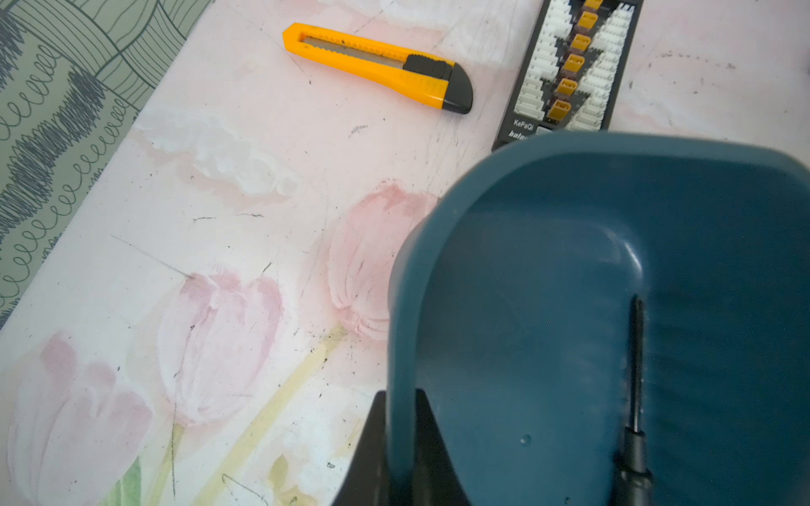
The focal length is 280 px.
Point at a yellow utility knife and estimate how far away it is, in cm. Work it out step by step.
Position in the image: (431, 79)
Opposite edges: (284, 31), (473, 94)
Apparent size = sqrt((473 - 284)^2 + (94 - 31)^2) = 199 px
Actual size ≈ 15.9 cm
Depth = focal length * actual size / apparent size = 280 * 15.9 / 199 = 22.4 cm
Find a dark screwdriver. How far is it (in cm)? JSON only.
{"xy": [634, 477], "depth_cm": 14.9}
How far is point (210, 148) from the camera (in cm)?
22.9
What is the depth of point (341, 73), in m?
0.232
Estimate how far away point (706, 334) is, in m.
0.135
